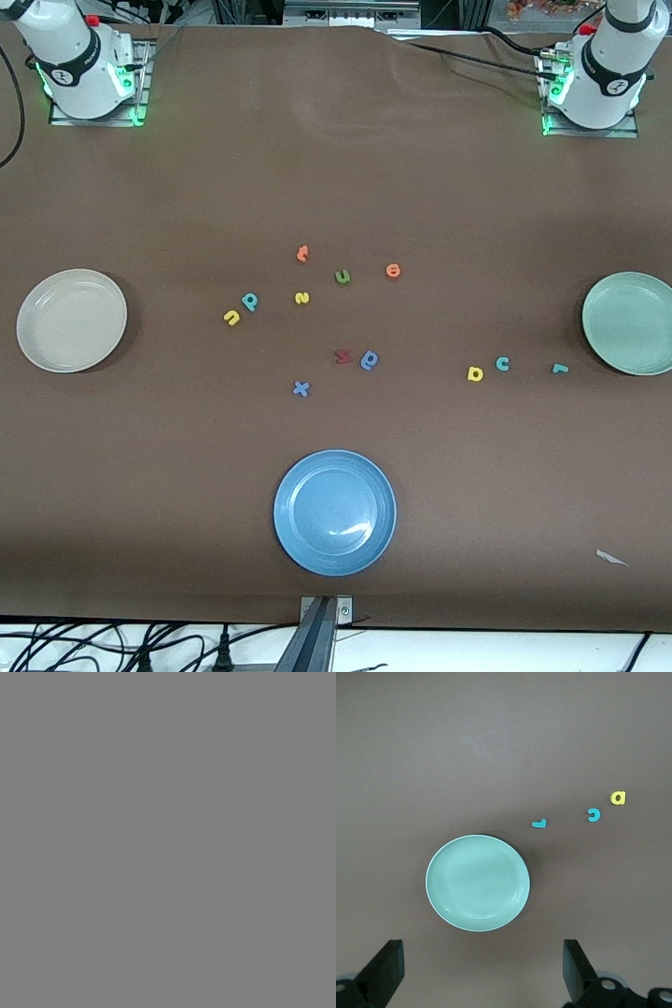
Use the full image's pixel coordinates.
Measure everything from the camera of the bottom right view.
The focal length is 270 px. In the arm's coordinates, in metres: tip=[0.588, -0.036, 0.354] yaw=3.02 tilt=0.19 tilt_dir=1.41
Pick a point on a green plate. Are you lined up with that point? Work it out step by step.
Green plate: at (477, 882)
Going straight down, the gripper lands at: (497, 823)
Gap right in the picture ≈ -0.041 m
Gap up in the picture ≈ -0.116 m
Picture right, in the arm's axes = (cos(yaw), sin(yaw)) = (cos(3.02), sin(3.02)) = (-0.993, 0.121)
Picture up, in the arm's axes = (-sin(yaw), cos(yaw)) = (-0.121, -0.993)
Move = gap right × picture right + gap up × picture up = -0.041 × (-0.993, 0.121) + (-0.116) × (-0.121, -0.993) = (0.055, 0.110) m
New position = tip + move = (0.588, -0.036) + (0.055, 0.110) = (0.643, 0.074) m
Distance to move = √(0.055² + 0.110²) = 0.123 m
Lined up (within 0.02 m)? 0.123 ≥ 0.02, so no
